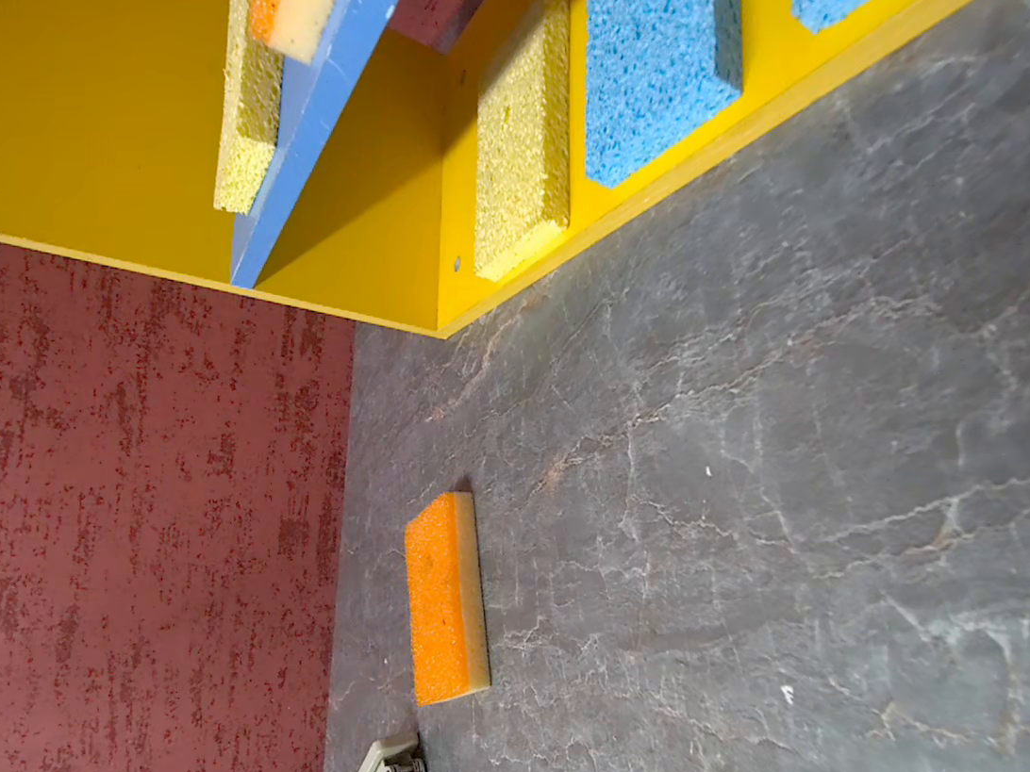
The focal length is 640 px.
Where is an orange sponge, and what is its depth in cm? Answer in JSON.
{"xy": [439, 539], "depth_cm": 40.7}
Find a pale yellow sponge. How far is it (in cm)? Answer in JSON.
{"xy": [257, 68], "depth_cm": 26.6}
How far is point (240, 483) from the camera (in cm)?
66.8
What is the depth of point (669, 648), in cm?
25.9
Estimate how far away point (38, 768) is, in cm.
56.8
